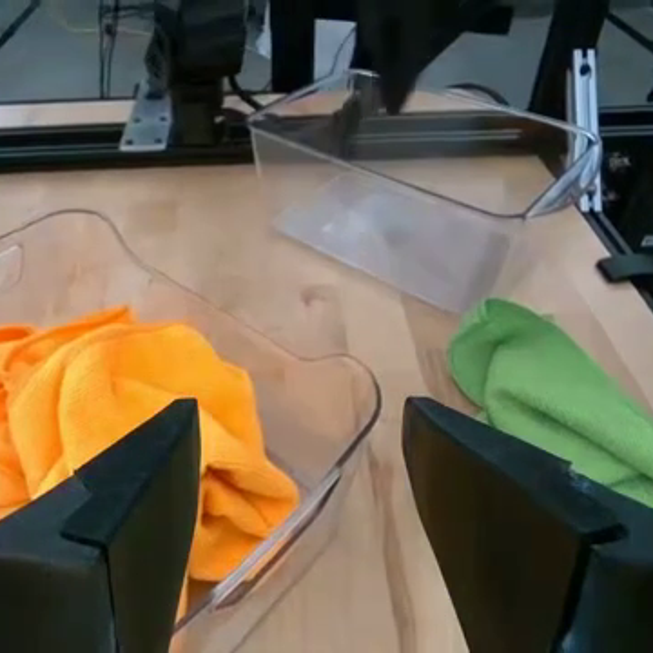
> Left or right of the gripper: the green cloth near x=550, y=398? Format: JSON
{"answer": "right"}
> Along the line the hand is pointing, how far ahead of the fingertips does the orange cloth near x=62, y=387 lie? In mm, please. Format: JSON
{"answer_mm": 168}
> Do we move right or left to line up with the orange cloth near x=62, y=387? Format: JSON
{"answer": "left"}
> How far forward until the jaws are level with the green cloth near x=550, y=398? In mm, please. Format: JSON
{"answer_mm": 204}
